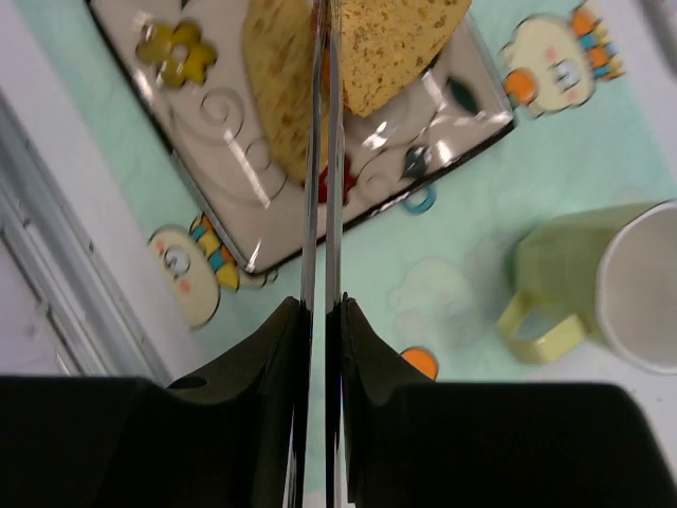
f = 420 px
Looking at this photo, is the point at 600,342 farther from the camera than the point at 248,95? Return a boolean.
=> false
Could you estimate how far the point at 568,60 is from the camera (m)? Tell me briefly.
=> It's 0.295 metres away.
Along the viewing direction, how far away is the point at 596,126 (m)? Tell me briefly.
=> About 0.300 metres.
